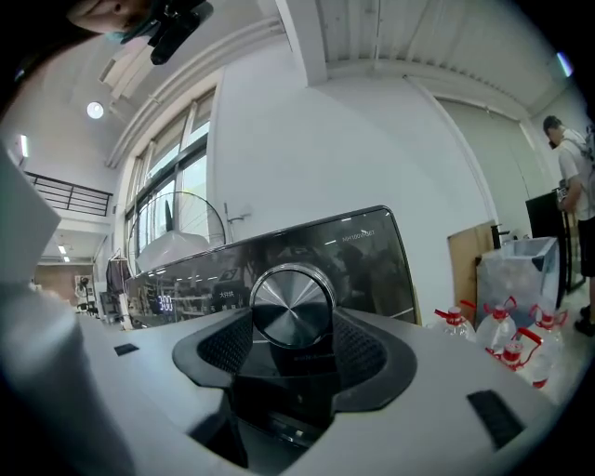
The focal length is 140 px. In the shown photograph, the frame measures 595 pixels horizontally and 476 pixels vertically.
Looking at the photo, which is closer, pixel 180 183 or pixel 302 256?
pixel 302 256

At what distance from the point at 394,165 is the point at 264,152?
955 millimetres

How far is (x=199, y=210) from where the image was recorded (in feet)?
3.303

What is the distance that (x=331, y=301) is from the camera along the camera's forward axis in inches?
3.70

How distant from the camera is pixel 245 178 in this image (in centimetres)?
100.7

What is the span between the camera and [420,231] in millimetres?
721

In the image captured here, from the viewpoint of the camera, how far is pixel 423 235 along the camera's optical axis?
71.4 centimetres

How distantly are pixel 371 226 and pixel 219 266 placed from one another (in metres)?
0.138

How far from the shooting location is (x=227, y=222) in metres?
0.971

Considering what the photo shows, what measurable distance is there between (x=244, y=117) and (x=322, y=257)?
1.618 metres

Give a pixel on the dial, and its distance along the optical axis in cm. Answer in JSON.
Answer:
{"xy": [290, 304], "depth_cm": 9.4}

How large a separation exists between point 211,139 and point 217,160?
1.064 feet

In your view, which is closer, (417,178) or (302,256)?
(302,256)

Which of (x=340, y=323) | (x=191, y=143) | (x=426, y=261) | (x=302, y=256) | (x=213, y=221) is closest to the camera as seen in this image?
(x=340, y=323)

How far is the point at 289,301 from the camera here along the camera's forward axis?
0.094 metres

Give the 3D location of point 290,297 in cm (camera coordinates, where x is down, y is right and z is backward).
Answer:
(4.2, -0.4, -9.5)

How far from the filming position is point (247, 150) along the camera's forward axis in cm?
103.0

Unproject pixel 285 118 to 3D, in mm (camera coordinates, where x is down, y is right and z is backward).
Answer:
(-1007, -83, -978)
